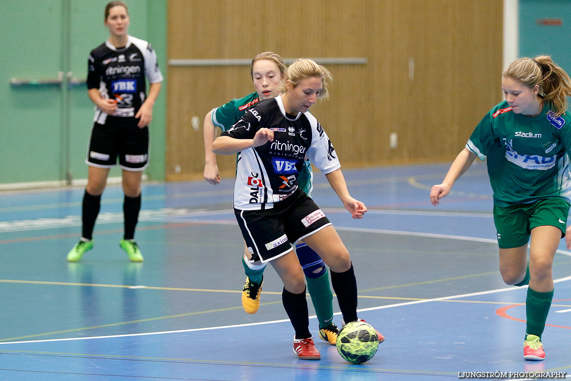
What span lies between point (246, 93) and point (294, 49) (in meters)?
2.01

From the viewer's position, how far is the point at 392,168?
34.8 meters

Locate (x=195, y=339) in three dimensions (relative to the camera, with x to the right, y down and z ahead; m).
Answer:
(-0.48, 0.79, 9.23)

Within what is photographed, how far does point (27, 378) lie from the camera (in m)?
7.67

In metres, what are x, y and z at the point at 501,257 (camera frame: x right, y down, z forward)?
(1.14, 0.35, 9.13)

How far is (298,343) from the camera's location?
336 inches

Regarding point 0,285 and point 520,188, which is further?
point 0,285

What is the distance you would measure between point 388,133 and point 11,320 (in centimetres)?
2646

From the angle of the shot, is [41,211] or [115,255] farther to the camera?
[41,211]

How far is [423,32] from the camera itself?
122 feet

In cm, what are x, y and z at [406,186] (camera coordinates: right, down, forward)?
(192, -6, 2745)

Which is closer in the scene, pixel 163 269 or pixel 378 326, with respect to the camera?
pixel 378 326

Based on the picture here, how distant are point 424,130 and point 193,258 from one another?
77.0 feet

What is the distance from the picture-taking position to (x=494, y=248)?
15664 millimetres

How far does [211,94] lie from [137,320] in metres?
19.6

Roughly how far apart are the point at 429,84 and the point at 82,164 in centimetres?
1280

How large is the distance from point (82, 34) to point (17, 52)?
5.38 feet

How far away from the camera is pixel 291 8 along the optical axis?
31.8 metres

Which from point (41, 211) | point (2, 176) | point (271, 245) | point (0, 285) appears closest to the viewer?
point (271, 245)

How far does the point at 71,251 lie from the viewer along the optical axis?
14.8 metres

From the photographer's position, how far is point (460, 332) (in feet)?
31.0

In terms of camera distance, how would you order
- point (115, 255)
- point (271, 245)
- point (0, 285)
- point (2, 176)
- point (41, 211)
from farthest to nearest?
point (2, 176) → point (41, 211) → point (115, 255) → point (0, 285) → point (271, 245)

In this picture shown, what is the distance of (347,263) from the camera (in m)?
8.54
